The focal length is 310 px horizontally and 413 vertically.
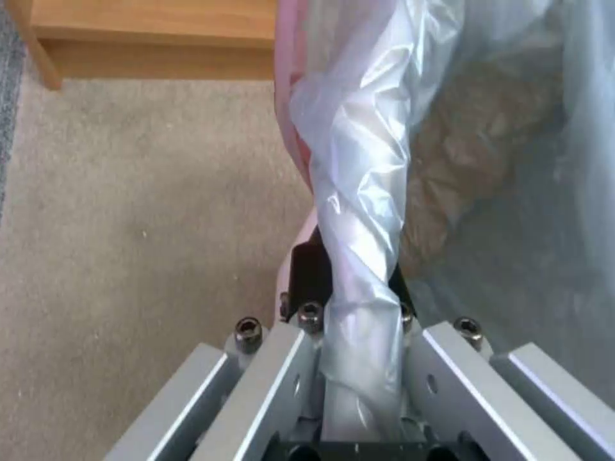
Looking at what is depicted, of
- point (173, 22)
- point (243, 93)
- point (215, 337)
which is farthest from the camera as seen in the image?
point (243, 93)

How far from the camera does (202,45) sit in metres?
0.403

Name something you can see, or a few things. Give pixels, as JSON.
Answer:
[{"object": "bag", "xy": [359, 256]}]

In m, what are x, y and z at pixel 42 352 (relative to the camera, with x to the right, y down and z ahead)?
(-0.254, 0.088, 0.296)

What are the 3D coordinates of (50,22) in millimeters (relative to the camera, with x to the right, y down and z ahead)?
(-281, -170, 338)

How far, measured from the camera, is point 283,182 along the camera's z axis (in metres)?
0.424

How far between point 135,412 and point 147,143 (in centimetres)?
23.7

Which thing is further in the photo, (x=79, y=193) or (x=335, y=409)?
(x=79, y=193)

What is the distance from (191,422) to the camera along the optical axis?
0.072m

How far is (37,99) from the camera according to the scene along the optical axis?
1.236ft

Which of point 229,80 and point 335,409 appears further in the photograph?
point 229,80

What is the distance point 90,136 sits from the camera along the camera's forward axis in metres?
0.378

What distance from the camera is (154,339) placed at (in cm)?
31.9

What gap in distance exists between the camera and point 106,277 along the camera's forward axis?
331mm

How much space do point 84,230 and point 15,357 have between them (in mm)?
107

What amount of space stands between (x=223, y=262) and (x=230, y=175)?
0.092m

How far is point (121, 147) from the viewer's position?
0.384 metres

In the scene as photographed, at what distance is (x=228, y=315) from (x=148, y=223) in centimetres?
12.5
